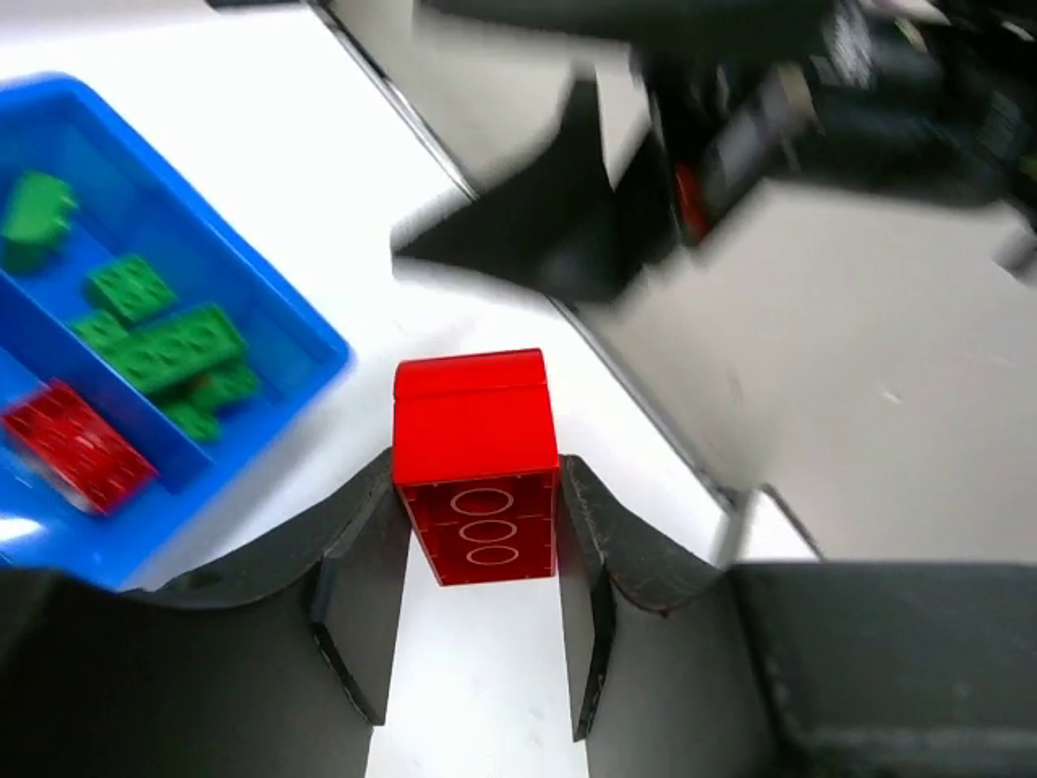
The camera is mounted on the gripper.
Quick check: width of the red lego at (473, 425)?
Answer:
3.2 centimeters.
